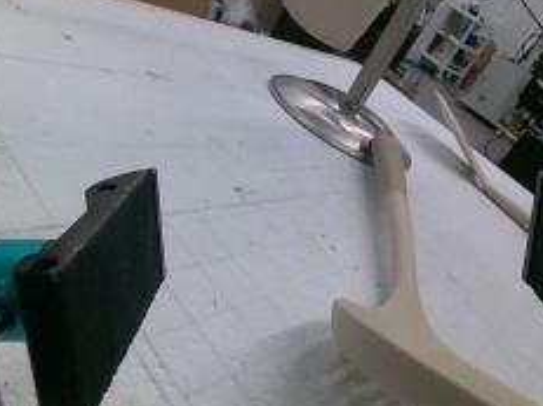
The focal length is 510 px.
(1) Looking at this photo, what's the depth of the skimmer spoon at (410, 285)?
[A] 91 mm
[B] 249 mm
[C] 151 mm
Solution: B
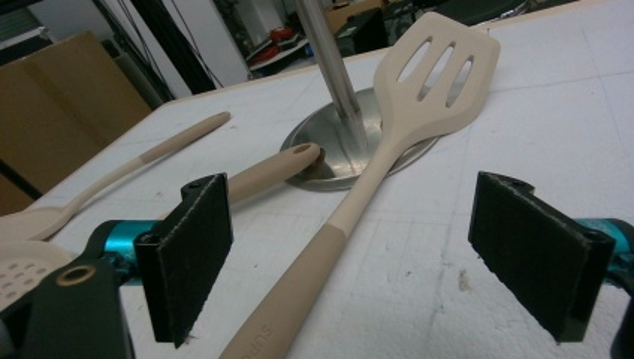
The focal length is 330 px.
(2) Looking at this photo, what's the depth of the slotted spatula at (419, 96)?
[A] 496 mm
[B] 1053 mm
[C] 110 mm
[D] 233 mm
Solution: D
